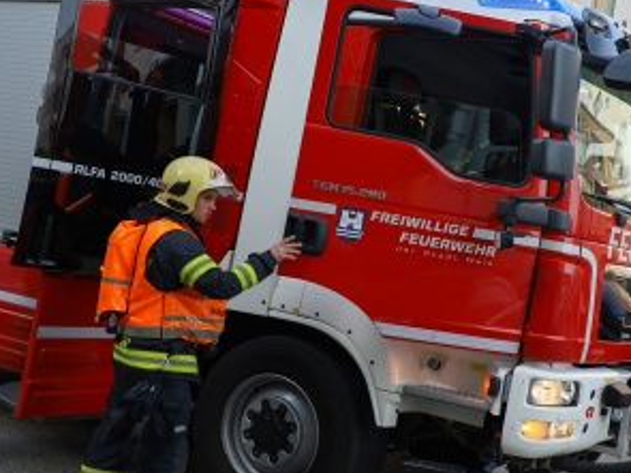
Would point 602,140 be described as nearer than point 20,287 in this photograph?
Yes

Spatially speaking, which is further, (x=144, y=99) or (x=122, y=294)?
(x=144, y=99)

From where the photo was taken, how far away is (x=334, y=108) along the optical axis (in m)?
5.26

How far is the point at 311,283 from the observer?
5.21 m

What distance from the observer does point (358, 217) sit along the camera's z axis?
5.12 m

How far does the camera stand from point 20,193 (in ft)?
21.3

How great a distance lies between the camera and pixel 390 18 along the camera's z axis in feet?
16.9

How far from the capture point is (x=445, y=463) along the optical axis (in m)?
5.37

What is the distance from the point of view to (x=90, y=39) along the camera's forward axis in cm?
565

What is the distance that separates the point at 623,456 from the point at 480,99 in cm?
191

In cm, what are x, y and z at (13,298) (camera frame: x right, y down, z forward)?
(-172, 35, 622)

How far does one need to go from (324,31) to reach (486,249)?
4.58 ft

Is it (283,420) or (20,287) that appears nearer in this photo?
(283,420)

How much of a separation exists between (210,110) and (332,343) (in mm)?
1408

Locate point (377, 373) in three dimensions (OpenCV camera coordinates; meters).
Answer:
(0.29, 0.64, 5.00)

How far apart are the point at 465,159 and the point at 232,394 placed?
165cm

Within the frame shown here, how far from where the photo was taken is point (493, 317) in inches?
191

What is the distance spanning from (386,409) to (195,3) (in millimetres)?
2408

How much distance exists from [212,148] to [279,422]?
147 centimetres

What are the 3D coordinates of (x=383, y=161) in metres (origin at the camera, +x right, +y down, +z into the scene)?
(0.33, -0.36, 5.09)

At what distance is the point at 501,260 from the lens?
4.84 metres
